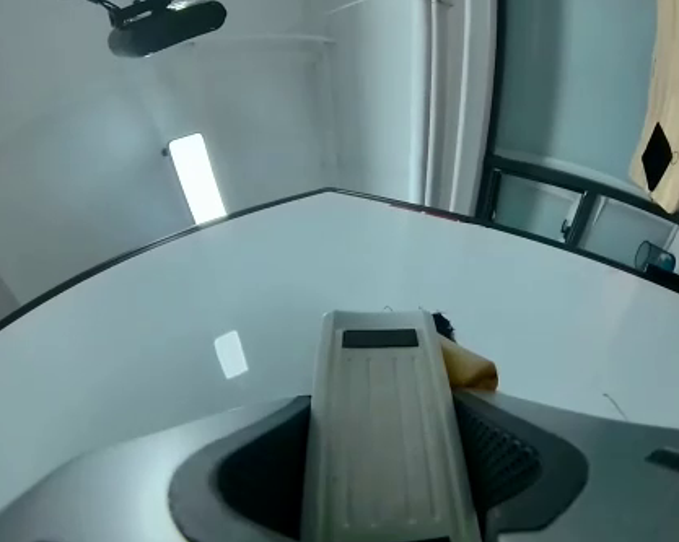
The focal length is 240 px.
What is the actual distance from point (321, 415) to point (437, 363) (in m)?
0.050

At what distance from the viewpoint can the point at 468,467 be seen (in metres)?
0.071

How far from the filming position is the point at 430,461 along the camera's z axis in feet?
0.228

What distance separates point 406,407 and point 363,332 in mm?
34

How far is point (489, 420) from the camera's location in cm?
6.6

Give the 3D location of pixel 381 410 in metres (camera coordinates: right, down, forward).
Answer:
(0.015, 0.053, 0.083)

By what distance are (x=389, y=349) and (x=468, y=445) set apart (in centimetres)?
5.0

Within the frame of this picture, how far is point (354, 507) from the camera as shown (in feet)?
0.205

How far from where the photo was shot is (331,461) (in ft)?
0.242

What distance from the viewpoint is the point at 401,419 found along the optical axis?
0.263 feet

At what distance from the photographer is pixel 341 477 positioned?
0.070 m

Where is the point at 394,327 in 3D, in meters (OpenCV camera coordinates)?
(0.023, 0.024, 0.100)

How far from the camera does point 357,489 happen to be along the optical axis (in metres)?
0.067

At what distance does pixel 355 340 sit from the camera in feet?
0.325

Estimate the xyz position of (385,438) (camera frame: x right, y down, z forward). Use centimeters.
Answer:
(1.5, 6.1, 7.7)
